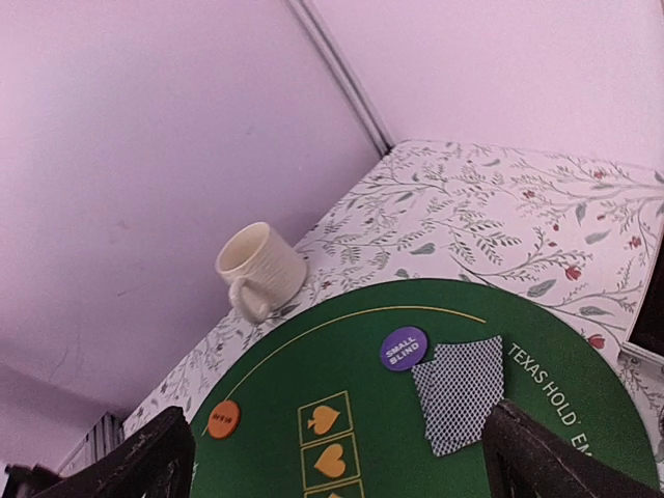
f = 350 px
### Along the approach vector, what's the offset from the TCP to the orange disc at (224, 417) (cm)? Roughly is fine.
18 cm

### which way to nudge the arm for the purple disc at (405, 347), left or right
Right

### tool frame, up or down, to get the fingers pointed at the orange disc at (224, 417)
Down

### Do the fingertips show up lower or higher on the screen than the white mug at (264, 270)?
Lower

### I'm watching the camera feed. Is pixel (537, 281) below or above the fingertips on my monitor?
Above

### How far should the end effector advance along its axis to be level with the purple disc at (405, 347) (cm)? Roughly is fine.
18 cm

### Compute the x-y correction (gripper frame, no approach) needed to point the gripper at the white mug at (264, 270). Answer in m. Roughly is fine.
Left 0.09 m, then down 0.12 m

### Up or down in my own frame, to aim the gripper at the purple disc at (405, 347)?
Down

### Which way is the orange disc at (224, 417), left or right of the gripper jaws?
Left

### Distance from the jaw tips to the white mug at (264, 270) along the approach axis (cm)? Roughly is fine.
32 cm

